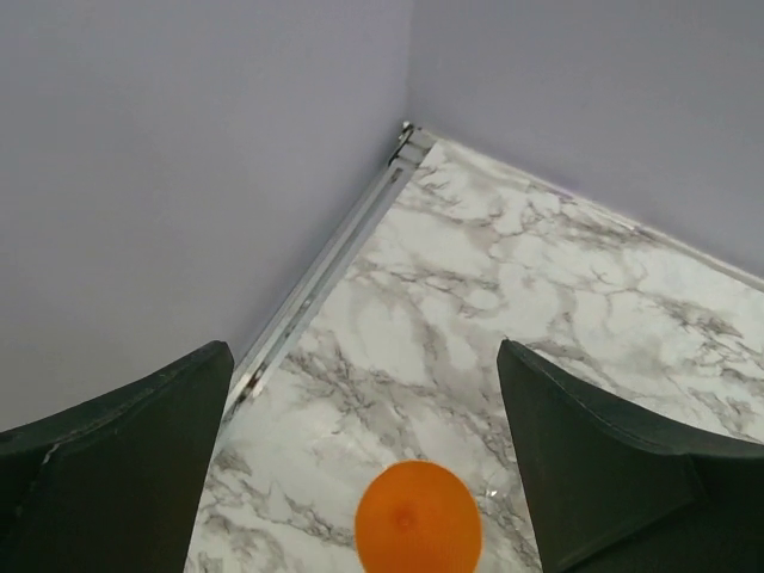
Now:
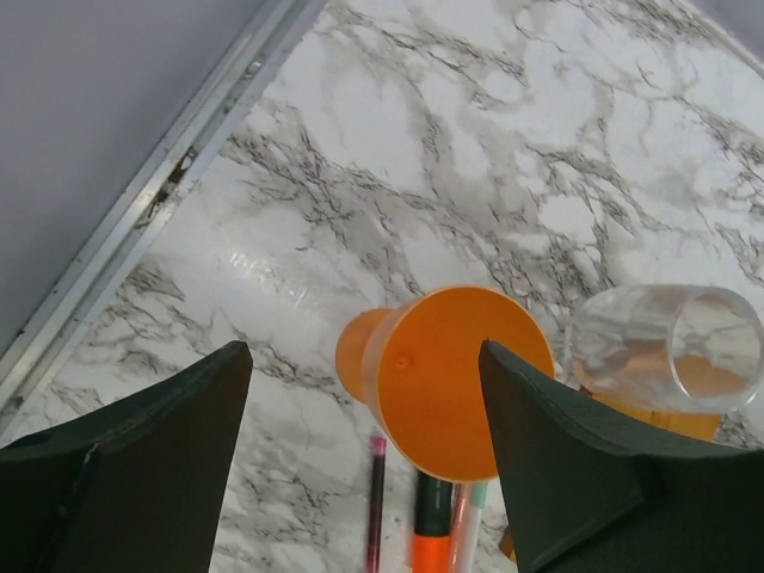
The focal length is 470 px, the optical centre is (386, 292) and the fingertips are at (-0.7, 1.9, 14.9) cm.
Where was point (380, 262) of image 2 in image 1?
[394, 439]
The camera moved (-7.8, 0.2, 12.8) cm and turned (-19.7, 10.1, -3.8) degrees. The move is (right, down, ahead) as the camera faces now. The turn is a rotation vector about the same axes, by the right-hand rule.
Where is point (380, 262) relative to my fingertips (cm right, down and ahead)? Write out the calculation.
In image 1: (394, 439)
Lens distortion: small
Corrected for the turn = (394, 439) rotated by (19.7, -10.1, 3.8) degrees = (307, 271)
Parallax in x = 307 - 380 = -73 px
Pixels from centre = 307 - 386 = -79 px
Depth = (focal length × move right - pixels from centre × move ahead) / parallax = (470 × (-7.8) - (-79) × 12.8) / (-73) = (-3666 - (-1011.2)) / (-73) = -2654.8 / (-73) = 36.4 cm
Right of the camera = (x - centre x) × depth / focal length = (380 - 386) × 36.4 / 470 = -0.5 cm
Down from the camera = (y - centre y) × depth / focal length = (262 - 292) × 36.4 / 470 = -2.3 cm
From the fingertips = (right, down, depth) - fingertips = (-0.5, -2.3, 36.4) - (-0.7, 1.9, 14.9) = (0.2, -4.2, 21.5) cm
Between the fingers? no
